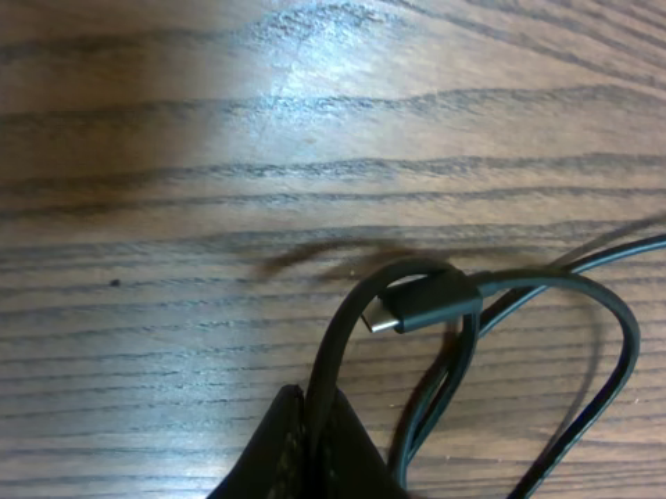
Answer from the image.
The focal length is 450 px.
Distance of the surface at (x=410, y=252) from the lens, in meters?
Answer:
approx. 0.128 meters
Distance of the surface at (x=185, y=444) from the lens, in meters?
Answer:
approx. 0.128 meters
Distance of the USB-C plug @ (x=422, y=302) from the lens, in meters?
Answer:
approx. 0.108 meters
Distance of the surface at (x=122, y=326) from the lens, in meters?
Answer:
approx. 0.111 meters
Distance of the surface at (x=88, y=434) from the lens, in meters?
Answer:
approx. 0.118 meters
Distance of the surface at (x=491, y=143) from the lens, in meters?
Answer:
approx. 0.124 meters
